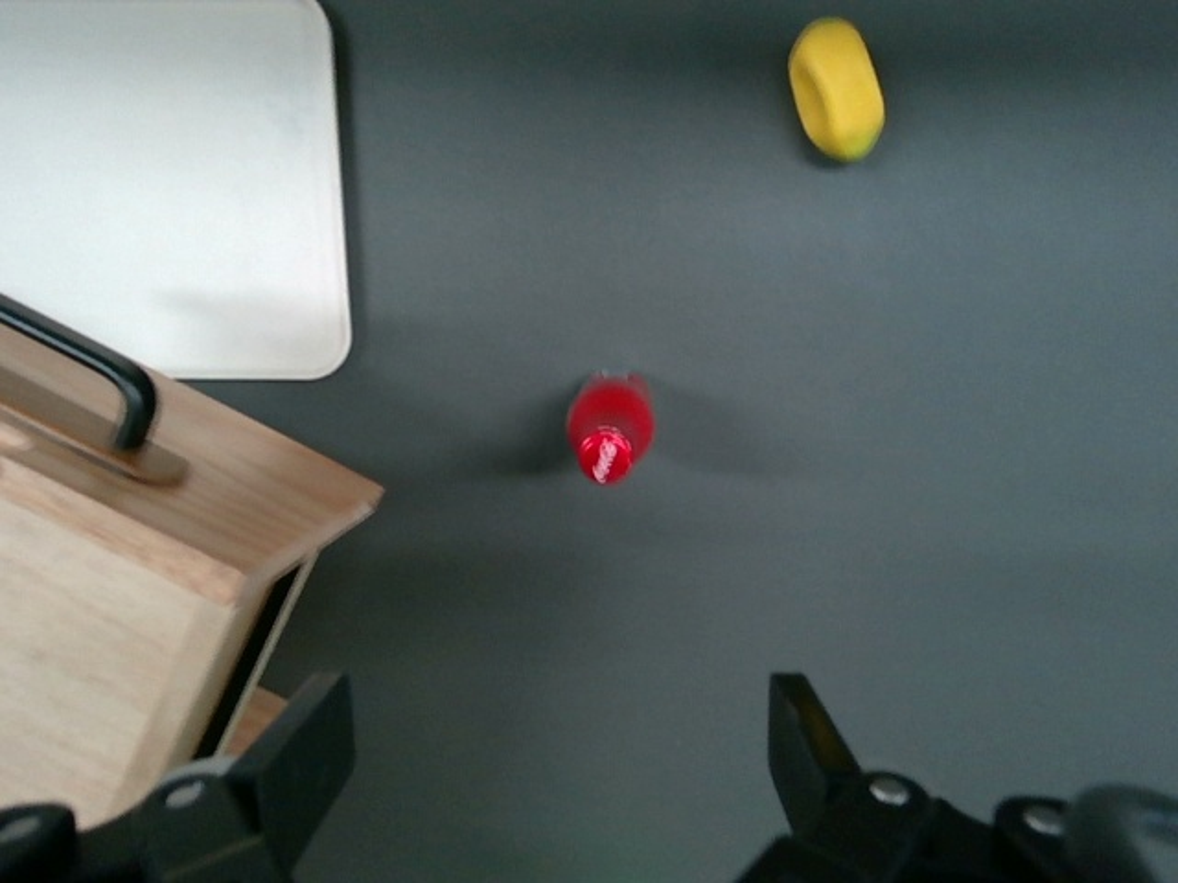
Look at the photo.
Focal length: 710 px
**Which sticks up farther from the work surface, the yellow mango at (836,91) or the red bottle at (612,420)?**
the red bottle

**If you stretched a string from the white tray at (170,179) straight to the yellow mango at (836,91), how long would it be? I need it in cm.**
approx. 46.9 cm

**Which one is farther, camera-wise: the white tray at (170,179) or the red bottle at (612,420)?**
the white tray

